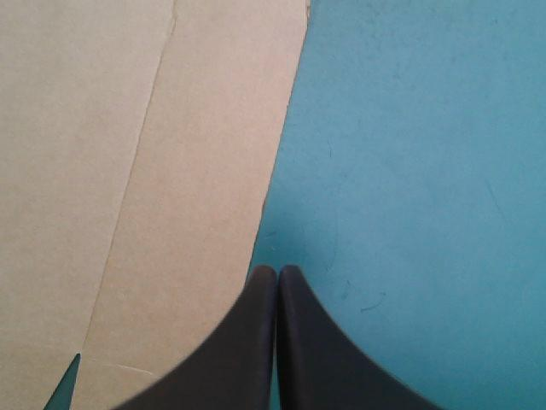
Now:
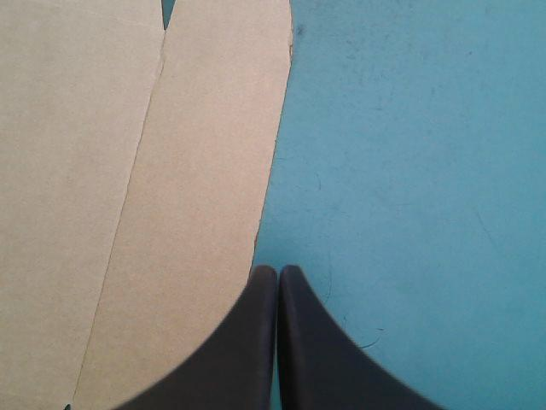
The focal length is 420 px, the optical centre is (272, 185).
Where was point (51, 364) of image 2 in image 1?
[61, 316]
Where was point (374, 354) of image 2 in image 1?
[376, 321]
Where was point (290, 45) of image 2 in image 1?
[307, 6]
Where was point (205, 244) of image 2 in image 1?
[212, 207]
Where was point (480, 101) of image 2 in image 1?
[501, 71]
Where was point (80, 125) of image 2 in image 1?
[90, 83]
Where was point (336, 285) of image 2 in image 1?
[342, 253]
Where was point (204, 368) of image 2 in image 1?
on the gripper
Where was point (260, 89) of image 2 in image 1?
[273, 51]
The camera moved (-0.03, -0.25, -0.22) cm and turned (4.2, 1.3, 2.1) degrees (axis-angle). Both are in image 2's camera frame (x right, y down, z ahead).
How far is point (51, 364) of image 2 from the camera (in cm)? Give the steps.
Match in image 1: (61, 316)
Lens distortion: small
Without the rotation = (61, 316) rotated by (-4.2, -1.3, -2.1) degrees = (49, 361)
Parallax in y = 361 - 364 = -3 px, too small to triangulate
Depth ≈ 28.1 cm
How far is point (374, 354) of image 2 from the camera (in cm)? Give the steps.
Match in image 1: (376, 321)
Lens distortion: small
Without the rotation = (376, 321) rotated by (-4.2, -1.3, -2.1) degrees = (374, 351)
Parallax in y = 351 - 354 = -3 px, too small to triangulate
Depth ≈ 28.8 cm
